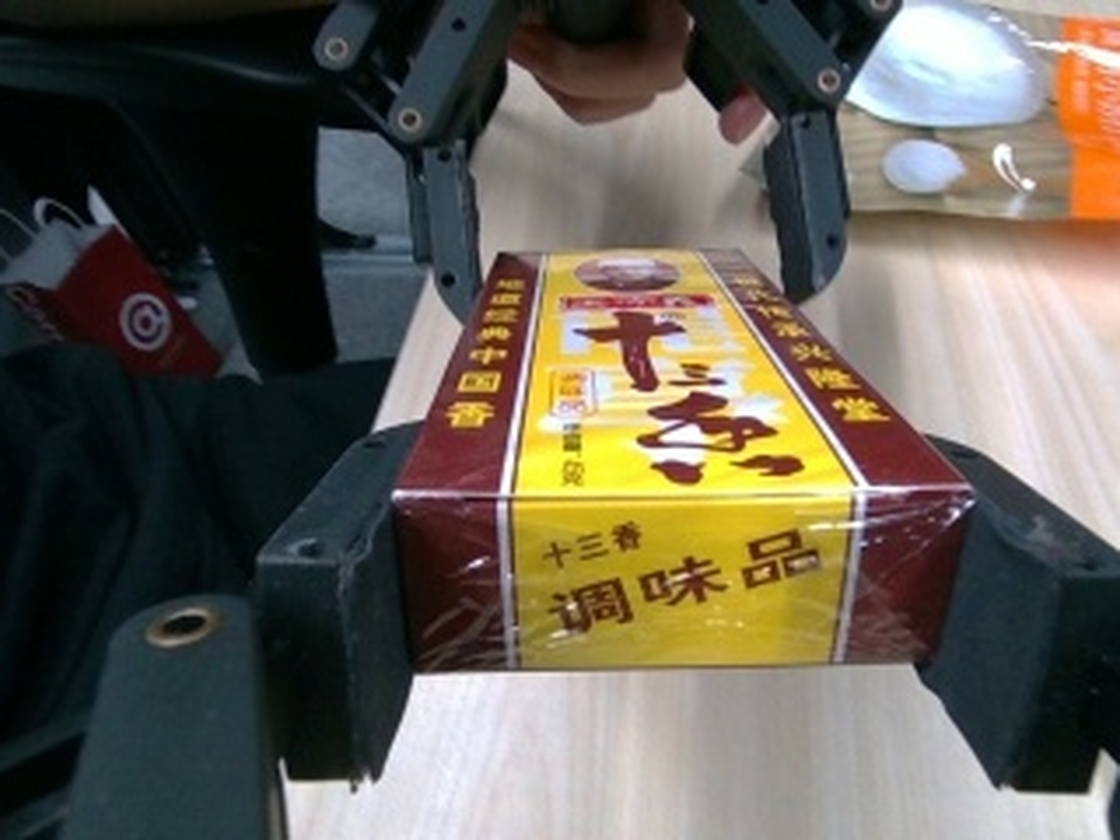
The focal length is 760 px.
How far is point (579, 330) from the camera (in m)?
0.13
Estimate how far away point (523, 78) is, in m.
0.39
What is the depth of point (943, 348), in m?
0.25
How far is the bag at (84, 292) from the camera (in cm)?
113.4
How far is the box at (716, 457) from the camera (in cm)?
8.3
